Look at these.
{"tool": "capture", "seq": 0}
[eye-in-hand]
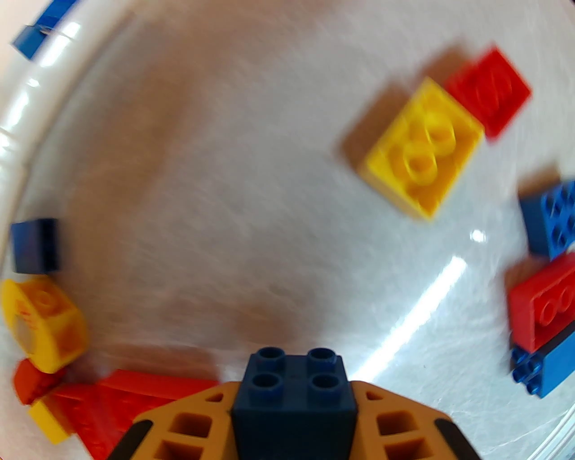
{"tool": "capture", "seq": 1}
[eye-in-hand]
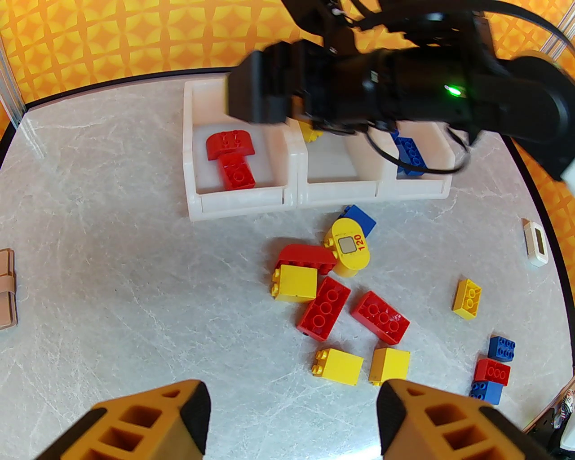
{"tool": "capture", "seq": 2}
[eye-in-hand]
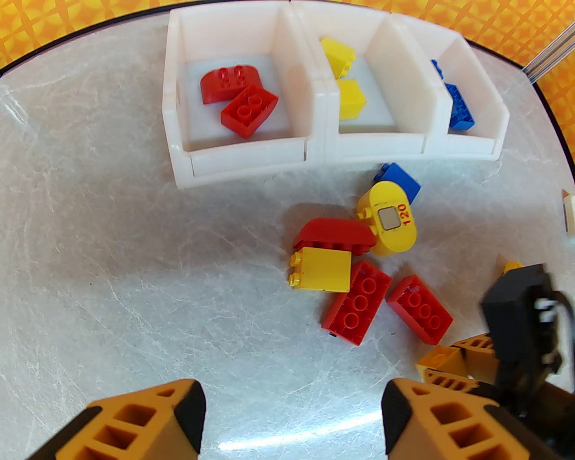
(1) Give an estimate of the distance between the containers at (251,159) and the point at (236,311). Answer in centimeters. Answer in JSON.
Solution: {"estimate_cm": 12.2}
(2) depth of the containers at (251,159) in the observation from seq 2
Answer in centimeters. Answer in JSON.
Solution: {"estimate_cm": 22.8}
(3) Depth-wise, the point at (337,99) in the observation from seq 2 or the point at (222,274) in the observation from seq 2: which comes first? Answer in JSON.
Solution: {"estimate": "point at (337,99) in the observation from seq 2"}
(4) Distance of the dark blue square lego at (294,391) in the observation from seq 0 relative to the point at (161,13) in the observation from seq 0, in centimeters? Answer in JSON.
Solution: {"estimate_cm": 19.7}
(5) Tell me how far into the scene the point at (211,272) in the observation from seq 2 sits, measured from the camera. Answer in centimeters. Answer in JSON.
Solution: {"estimate_cm": 24.3}
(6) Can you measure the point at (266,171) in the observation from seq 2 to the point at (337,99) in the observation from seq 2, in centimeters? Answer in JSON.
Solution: {"estimate_cm": 8.0}
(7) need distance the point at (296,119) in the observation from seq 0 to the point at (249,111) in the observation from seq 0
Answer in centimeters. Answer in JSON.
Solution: {"estimate_cm": 2.1}
